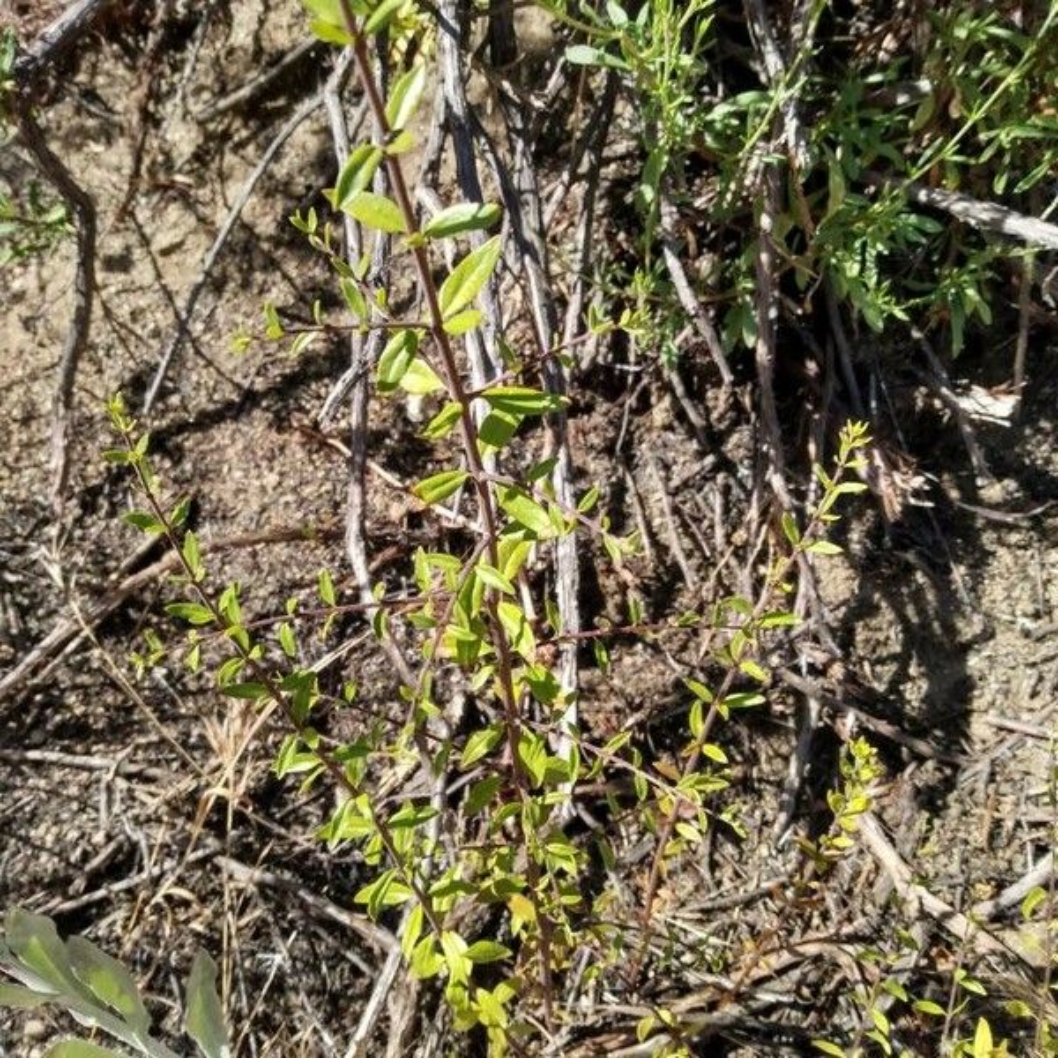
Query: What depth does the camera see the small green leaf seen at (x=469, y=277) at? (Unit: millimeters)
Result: ~607 mm
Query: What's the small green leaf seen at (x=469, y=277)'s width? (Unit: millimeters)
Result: ~12 mm
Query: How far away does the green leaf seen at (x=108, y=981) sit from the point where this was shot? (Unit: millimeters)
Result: ~557 mm
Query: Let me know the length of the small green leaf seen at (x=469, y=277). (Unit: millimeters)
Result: ~34 mm
